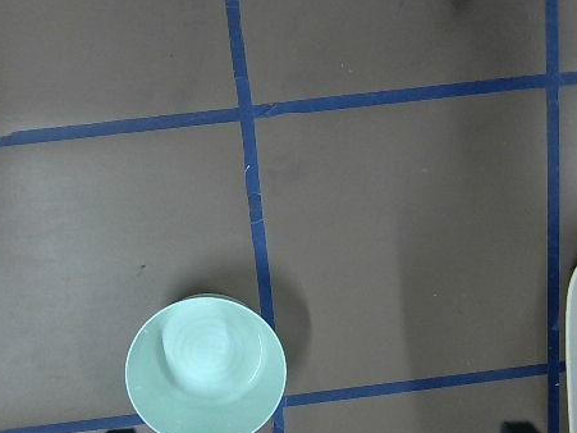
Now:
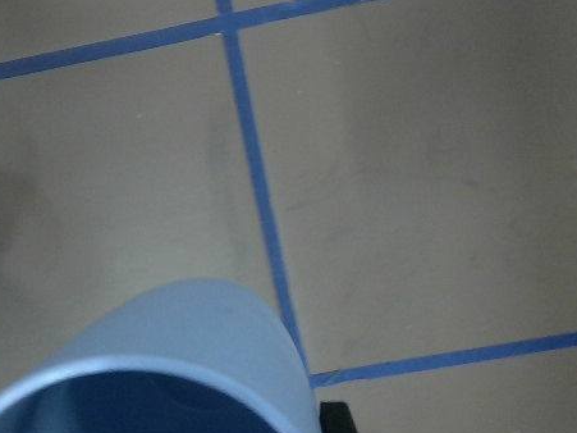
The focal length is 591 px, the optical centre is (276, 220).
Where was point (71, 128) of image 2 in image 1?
out of view
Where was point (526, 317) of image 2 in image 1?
[443, 62]
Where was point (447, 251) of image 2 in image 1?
out of view
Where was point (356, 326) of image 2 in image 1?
[298, 59]
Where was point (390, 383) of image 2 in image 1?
[324, 116]
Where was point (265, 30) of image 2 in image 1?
out of view
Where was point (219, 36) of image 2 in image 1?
out of view
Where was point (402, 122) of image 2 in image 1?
out of view
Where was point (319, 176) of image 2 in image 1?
out of view
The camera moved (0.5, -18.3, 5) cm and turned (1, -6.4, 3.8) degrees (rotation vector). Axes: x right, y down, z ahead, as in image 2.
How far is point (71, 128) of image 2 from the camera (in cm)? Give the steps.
In image 1: out of view, so can't triangulate
Depth ≈ 37.2 cm
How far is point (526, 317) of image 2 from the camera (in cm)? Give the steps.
In image 1: (443, 62)
Lens distortion: small
Corrected for the turn = (443, 62) rotated by (-1, 6.4, -3.8) degrees = (505, 54)
Parallax in y = 54 - 317 = -263 px
Pixels from centre = 54 - 220 = -166 px
Depth = (focal length × move down - pixels from centre × move ahead) / parallax = (591 × (-18.3) - (-166) × 5) / (-263) = (-10815.3 - (-830)) / (-263) = -9985.3 / (-263) = 38.0 cm
